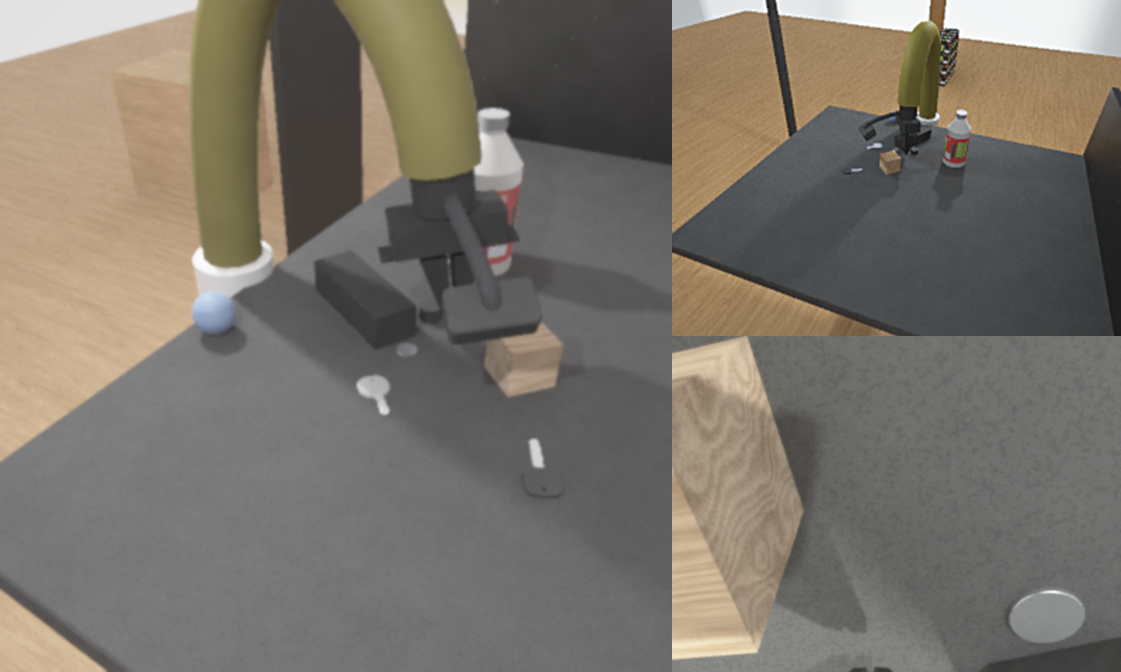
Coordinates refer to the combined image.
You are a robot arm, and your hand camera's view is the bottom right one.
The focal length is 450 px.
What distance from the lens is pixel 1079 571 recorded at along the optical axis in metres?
0.127

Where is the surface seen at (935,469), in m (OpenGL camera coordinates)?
(0.009, 0.008, -0.111)

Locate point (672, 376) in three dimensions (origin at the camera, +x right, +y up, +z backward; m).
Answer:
(-0.038, 0.022, -0.071)

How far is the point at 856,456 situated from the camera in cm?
10.9

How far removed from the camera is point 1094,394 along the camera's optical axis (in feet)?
0.332

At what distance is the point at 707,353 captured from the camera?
85 mm

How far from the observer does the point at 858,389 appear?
10.0cm

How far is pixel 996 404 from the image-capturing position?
102mm

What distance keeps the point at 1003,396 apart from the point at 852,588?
6.7 centimetres

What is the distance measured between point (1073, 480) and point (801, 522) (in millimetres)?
68

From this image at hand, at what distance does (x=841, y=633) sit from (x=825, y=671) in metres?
0.019

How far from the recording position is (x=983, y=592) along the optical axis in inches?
5.18

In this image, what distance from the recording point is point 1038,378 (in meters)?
0.099
